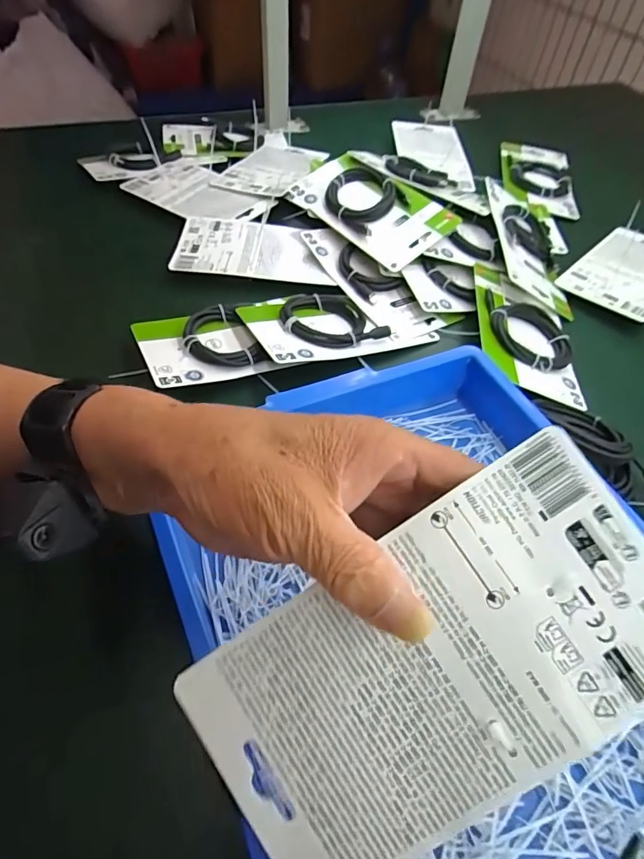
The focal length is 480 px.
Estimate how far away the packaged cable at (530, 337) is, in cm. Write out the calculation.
Endpoints: (475, 266), (586, 410)
Real size ≈ 17.3 cm
Size in the image = √((586 - 475)² + (410 - 266)²) = 182 px
Depth = focal length · real size / size in the image = 480 · 17.3 / 182 = 45.6 cm
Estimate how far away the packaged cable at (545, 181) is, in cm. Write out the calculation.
Endpoints: (502, 180), (572, 181)
Real size ≈ 9.9 cm
Size in the image = √((572 - 502)² + (181 - 180)²) = 70 px
Depth = focal length · real size / size in the image = 480 · 9.9 / 70 = 67.9 cm
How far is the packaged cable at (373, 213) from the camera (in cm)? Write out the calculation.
Endpoints: (312, 171), (428, 248)
Real size ≈ 15.6 cm
Size in the image = √((428 - 312)² + (248 - 171)²) = 139 px
Depth = focal length · real size / size in the image = 480 · 15.6 / 139 = 53.9 cm
